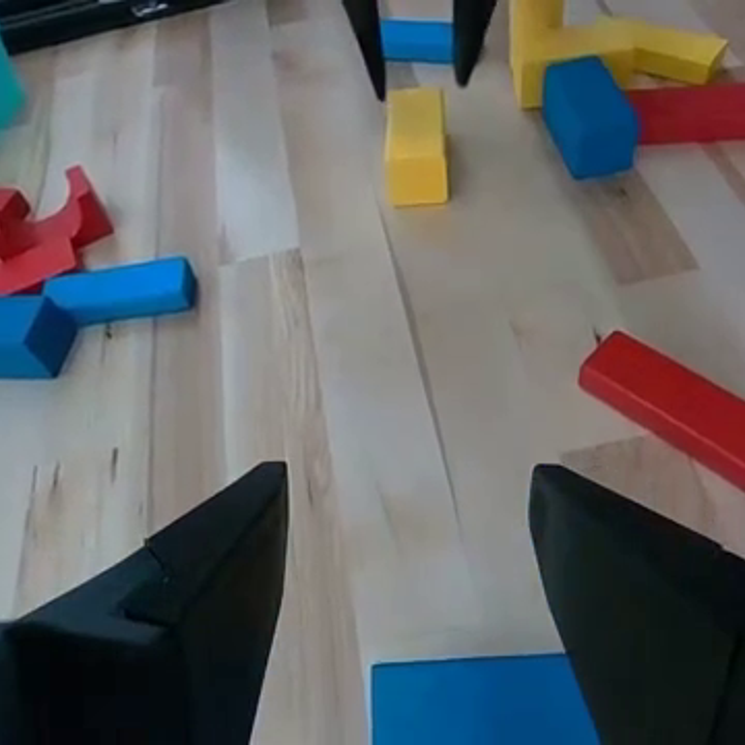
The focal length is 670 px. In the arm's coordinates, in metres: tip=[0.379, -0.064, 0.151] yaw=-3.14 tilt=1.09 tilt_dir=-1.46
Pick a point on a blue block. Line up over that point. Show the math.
Blue block: at (483, 700)
Where the gripper would land: (470, 710)
Offset right in the image ≈ 0.004 m
Offset up in the image ≈ 0.003 m
Image right, in the arm's axes = (cos(yaw), sin(yaw)) = (cos(-3.14), sin(-3.14)) = (-1.000, -0.002)
Image up, in the arm's axes = (-sin(yaw), cos(yaw)) = (0.002, -1.000)
Move = offset right × image right + offset up × image up = 0.004 × (-1.000, -0.002) + 0.003 × (0.002, -1.000) = (-0.004, -0.003) m
Target = tip + move = (0.379, -0.064) + (-0.004, -0.003) = (0.375, -0.067) m
Length of the move = √((-0.004)² + (-0.003)²) = 0.005 m
Lined up before the move (within 0.02 m)? 0.005 < 0.02, so yes
